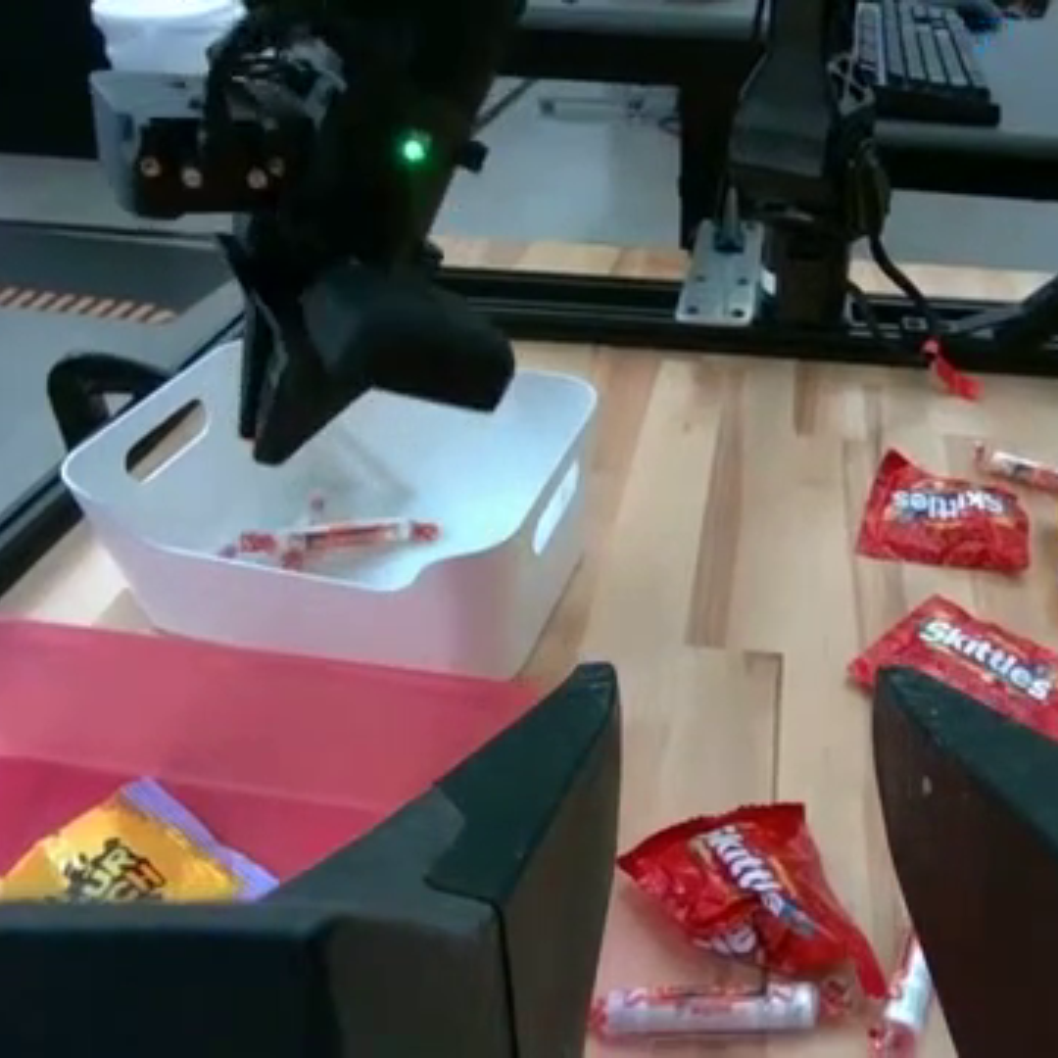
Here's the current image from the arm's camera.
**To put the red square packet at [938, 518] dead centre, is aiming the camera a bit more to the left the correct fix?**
no

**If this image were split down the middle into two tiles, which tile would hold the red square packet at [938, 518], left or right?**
right

